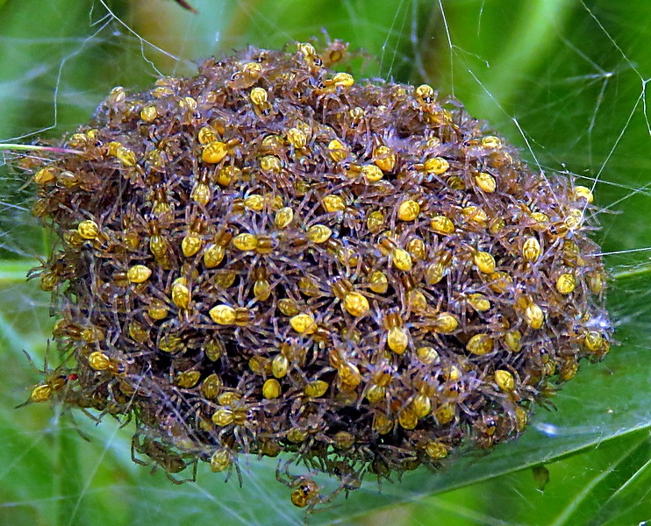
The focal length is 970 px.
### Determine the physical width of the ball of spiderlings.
Roughly 2.4 centimeters.

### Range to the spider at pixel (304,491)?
Estimated at 4.4 centimeters.

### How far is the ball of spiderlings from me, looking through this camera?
The camera is 3.9 centimeters from the ball of spiderlings.

